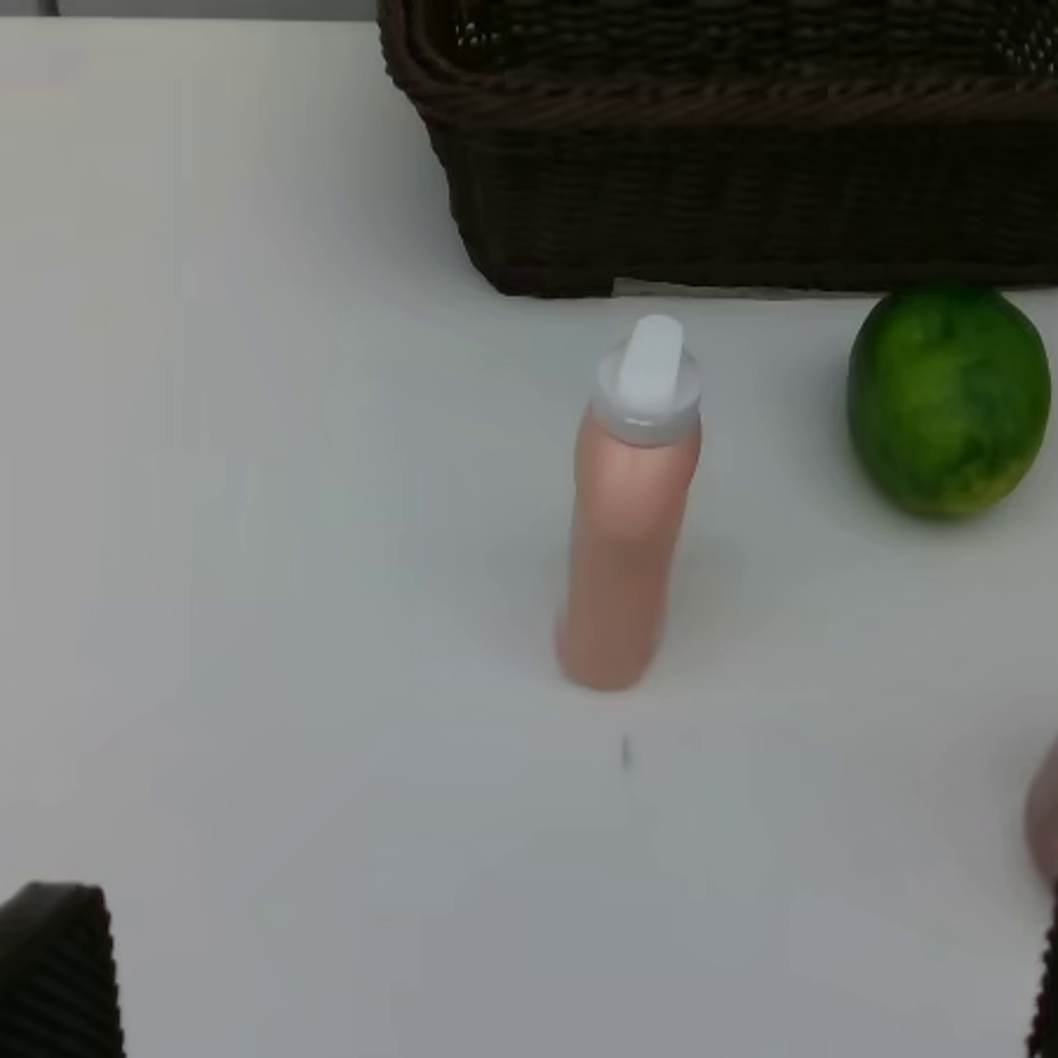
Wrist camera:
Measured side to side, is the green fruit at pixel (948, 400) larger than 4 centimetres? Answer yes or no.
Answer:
Yes
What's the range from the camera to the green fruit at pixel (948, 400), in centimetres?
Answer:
About 44 centimetres
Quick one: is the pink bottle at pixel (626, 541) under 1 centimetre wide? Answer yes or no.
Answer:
No
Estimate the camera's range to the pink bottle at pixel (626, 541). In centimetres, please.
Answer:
About 37 centimetres
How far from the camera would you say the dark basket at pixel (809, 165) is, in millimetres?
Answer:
About 480 millimetres
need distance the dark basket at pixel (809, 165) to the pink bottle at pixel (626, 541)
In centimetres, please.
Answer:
About 18 centimetres
